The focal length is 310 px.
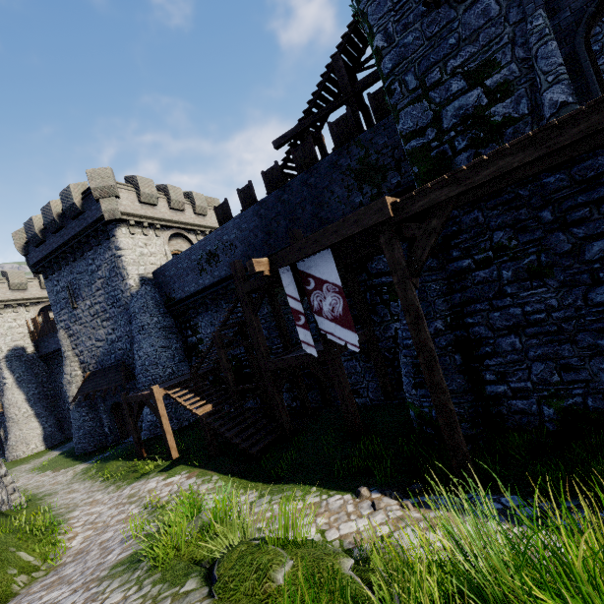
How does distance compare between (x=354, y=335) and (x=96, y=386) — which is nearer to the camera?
(x=354, y=335)

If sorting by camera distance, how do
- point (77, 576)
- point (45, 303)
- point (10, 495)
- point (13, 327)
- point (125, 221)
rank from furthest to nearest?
point (45, 303) > point (13, 327) > point (125, 221) > point (10, 495) > point (77, 576)

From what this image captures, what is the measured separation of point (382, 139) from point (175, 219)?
17.6 meters

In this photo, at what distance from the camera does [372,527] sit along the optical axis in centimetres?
532

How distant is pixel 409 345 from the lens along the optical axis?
8.44 metres

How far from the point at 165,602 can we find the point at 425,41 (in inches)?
474

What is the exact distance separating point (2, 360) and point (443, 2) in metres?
39.3

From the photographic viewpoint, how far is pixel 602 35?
452 inches

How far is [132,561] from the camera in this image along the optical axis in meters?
5.47

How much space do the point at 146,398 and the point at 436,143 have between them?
1454 centimetres

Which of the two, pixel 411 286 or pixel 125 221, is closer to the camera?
pixel 411 286

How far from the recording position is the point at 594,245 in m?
6.24

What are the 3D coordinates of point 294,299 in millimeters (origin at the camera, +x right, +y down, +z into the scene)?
(-203, -76, 8569)

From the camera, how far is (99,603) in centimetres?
438

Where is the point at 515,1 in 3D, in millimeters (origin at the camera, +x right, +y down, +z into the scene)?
(4642, -6530, 6855)

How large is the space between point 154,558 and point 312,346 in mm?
5256

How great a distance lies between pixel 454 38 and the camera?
7.67m

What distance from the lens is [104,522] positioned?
378 inches

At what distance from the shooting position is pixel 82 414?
22609 mm

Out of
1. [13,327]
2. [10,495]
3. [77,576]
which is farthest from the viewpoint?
[13,327]

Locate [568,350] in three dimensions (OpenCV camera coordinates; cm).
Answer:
(550, 100, 654)

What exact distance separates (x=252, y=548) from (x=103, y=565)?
457cm

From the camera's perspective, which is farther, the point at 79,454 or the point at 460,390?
the point at 79,454
